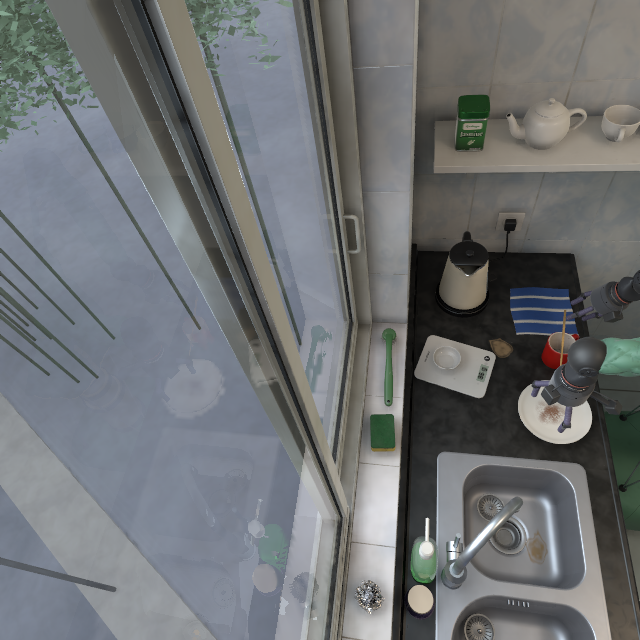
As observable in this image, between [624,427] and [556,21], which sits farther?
[624,427]

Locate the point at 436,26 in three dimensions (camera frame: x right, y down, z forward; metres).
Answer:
(0.283, -0.712, 1.204)

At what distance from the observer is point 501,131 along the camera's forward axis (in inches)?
52.99

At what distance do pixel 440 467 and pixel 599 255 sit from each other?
0.982 meters

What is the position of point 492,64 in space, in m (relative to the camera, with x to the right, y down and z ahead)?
(0.438, -0.649, 1.260)

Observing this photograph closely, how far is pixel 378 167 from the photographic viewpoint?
107.2 centimetres

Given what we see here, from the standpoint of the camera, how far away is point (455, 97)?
1346 millimetres

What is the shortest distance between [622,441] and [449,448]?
3.233 ft

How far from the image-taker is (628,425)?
1.994 metres

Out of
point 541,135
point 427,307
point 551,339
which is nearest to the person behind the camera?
point 541,135

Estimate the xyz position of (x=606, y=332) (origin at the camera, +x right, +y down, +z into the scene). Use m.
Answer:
(1.226, 0.054, 2.123)

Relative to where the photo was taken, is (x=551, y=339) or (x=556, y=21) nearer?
(x=556, y=21)

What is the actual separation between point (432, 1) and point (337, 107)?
47.0 cm

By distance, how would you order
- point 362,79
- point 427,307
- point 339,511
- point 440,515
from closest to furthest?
point 362,79 < point 339,511 < point 440,515 < point 427,307

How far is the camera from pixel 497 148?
4.295 ft

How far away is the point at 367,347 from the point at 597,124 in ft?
2.819

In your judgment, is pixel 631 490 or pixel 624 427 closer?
pixel 631 490

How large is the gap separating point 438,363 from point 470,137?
66.8 centimetres

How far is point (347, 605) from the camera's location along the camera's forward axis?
113.9cm

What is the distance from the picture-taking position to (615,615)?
1.160m

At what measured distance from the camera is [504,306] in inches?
66.06

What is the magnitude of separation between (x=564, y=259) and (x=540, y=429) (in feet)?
2.192

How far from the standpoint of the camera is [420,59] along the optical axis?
127.5 cm
